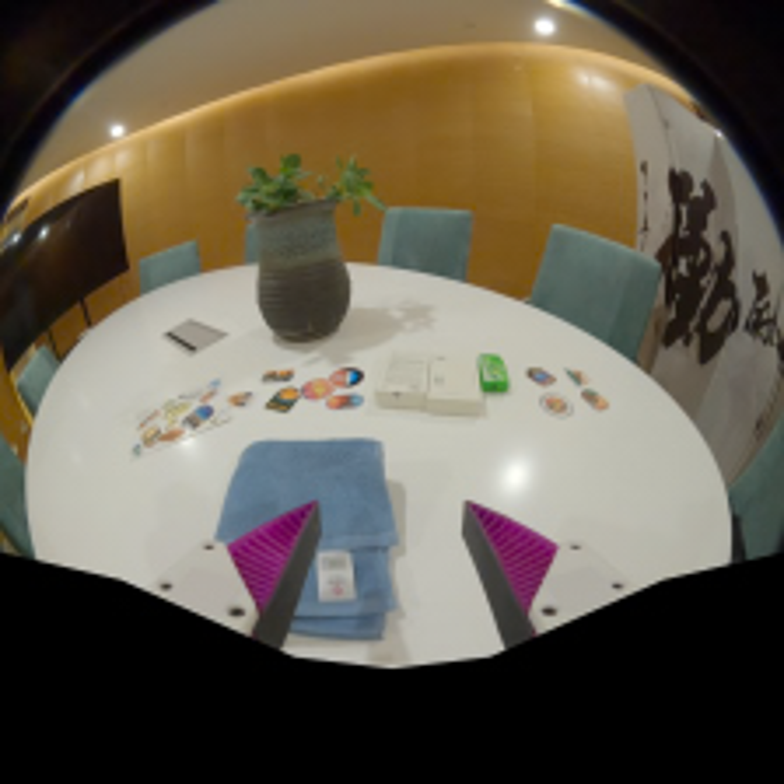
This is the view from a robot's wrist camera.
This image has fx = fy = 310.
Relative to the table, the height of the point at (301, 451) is 2.4 in.
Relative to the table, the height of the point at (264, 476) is 2.2 in.
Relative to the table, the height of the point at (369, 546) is 0.9 in.
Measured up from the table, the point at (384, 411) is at 0.0 in.
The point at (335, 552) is 1.1 in above the table.
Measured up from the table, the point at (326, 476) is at 2.1 in.
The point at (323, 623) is 0.7 in above the table.
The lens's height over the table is 11.3 in.
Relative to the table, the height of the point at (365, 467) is 2.2 in.
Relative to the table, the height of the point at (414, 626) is 0.0 in.
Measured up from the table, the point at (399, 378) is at 1.1 in.
